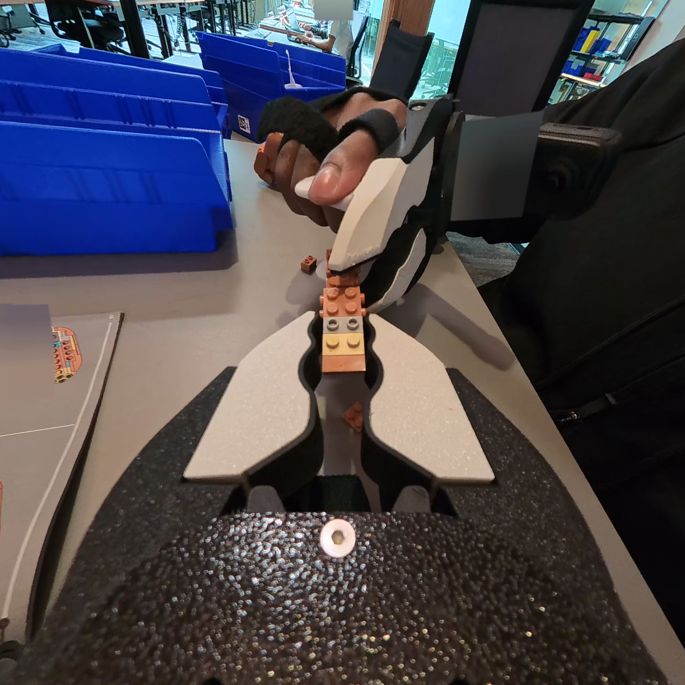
[request] From the camera's point of view, which is nearer: the grey table at (x=185, y=296) or the brick strip at (x=343, y=330)?
[reply] the brick strip
[request] Depth reading at the small brown brick at (x=308, y=264)?
[reply] about 11.4 in
[request] Compute the depth of the spot at (x=253, y=5) in camera coordinates.
[reply] about 180.6 in
[request] Tell me how far into the scene the spot at (x=106, y=185) sits, measured from the camera.
[reply] about 8.6 in
